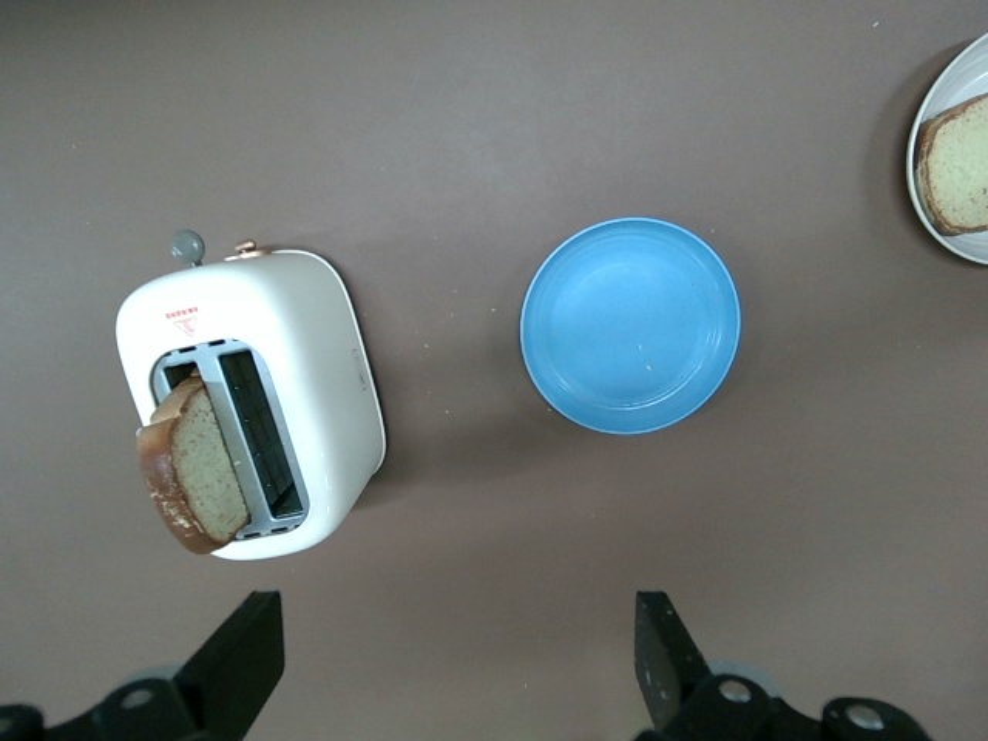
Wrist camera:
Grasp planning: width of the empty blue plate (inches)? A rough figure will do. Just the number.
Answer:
8
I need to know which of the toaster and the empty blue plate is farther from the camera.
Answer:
empty blue plate
